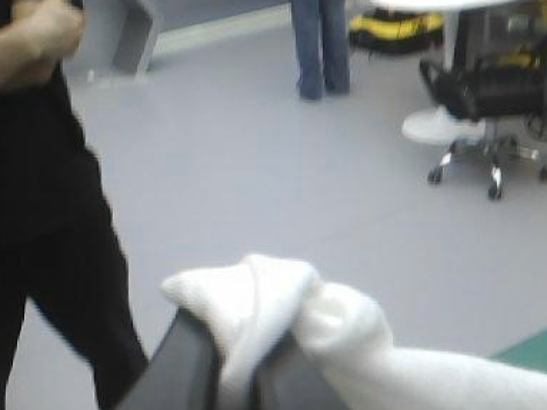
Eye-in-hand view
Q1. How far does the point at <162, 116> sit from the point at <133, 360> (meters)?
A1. approx 2.761 meters

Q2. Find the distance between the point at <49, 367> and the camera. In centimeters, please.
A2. 231.6 centimeters, roughly.

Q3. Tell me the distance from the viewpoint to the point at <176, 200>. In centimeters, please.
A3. Maybe 320.0 centimeters.

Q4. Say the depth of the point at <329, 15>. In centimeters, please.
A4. Looks like 392.1 centimeters.

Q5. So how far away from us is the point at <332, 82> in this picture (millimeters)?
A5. 4133 millimeters or so.

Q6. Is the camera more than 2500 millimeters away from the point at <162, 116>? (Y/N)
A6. Y

